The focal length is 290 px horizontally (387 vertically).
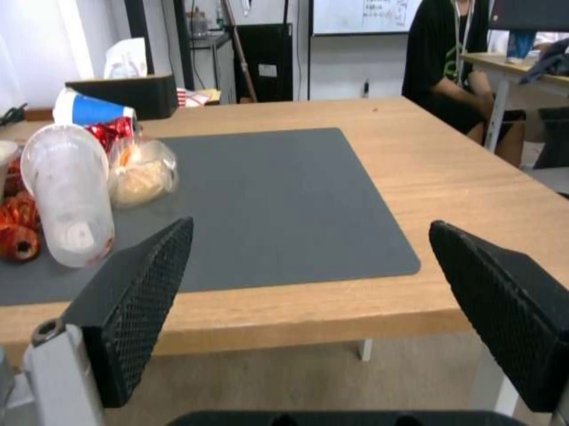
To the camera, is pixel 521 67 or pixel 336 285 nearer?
pixel 336 285

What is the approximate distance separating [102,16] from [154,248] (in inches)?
37.99

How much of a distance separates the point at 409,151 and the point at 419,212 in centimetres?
18.3

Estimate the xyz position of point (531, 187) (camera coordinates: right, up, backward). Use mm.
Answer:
(335, 26, -387)

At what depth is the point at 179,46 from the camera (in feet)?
4.28

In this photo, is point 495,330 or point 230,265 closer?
point 495,330

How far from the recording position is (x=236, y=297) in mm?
259

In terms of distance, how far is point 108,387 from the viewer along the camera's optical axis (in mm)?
69

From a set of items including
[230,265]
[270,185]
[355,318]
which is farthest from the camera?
[270,185]

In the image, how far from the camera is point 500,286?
8.2 cm

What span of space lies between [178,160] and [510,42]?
134.0cm

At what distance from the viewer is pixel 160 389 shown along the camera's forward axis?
1.04 meters

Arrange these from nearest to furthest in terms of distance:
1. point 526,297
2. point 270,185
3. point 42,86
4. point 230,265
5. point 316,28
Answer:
1. point 526,297
2. point 230,265
3. point 270,185
4. point 42,86
5. point 316,28

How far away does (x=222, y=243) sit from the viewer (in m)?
0.32

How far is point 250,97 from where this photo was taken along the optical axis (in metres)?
2.83

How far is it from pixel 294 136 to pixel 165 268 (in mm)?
511

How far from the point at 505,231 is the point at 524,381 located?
0.30 meters

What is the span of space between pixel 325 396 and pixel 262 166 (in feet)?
2.58

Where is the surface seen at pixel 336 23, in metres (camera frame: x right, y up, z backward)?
(0.436, 1.236, -2.464)

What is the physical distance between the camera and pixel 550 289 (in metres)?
0.08

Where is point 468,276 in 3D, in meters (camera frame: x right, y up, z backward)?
(0.062, -0.016, -0.097)

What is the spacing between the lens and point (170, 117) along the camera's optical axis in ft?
2.45

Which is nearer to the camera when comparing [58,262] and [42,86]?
[58,262]
